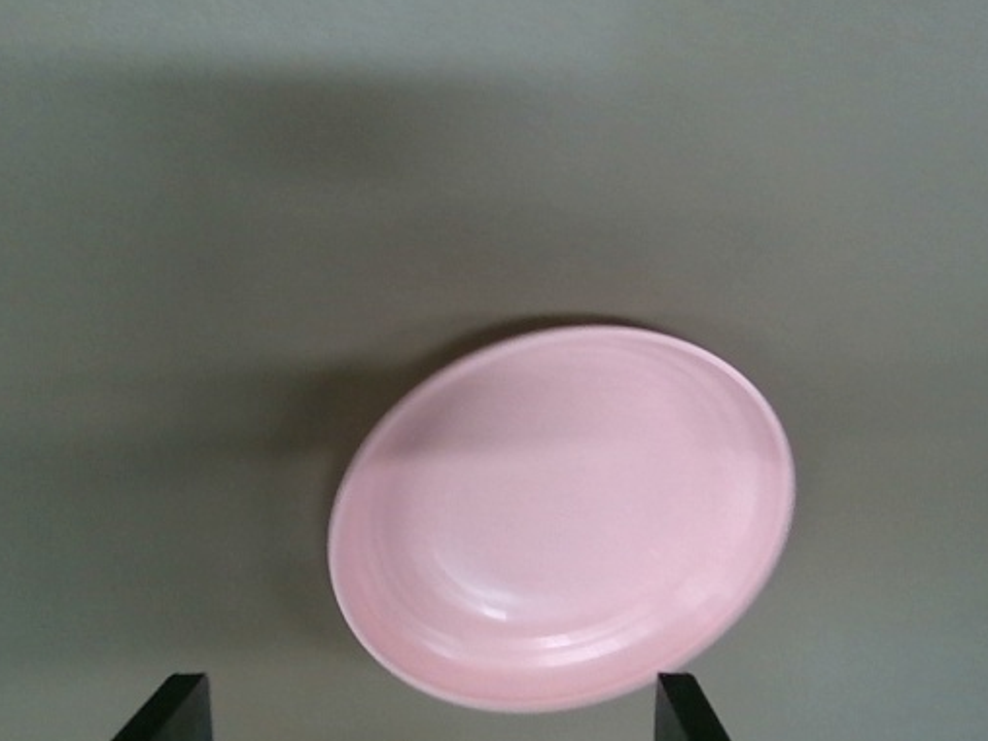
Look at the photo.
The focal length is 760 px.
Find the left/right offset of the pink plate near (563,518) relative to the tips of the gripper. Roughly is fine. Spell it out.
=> Right five centimetres.
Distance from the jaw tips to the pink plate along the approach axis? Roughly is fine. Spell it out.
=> Eighteen centimetres.
